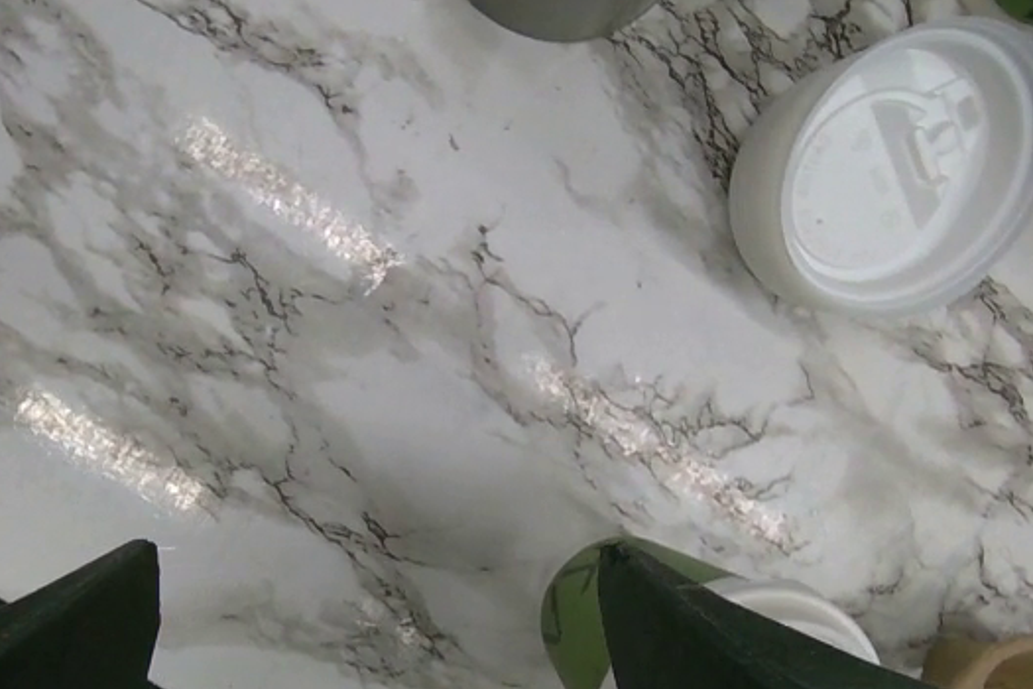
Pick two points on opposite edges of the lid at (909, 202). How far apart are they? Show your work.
True size: about 8.9 cm
Edges: (909, 32), (909, 310)
Apparent size = 310 - 32 = 278 px
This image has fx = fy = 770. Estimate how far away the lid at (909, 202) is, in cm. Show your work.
Depth = focal length * true size / apparent size = 770 * 8.9 / 278 = 24.7 cm
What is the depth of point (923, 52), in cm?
24.5
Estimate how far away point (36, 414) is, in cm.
28.3
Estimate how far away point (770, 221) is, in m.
0.26
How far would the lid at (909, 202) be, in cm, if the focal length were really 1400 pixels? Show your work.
Depth = focal length * true size / apparent size = 1400 * 8.9 / 278 = 44.8 cm
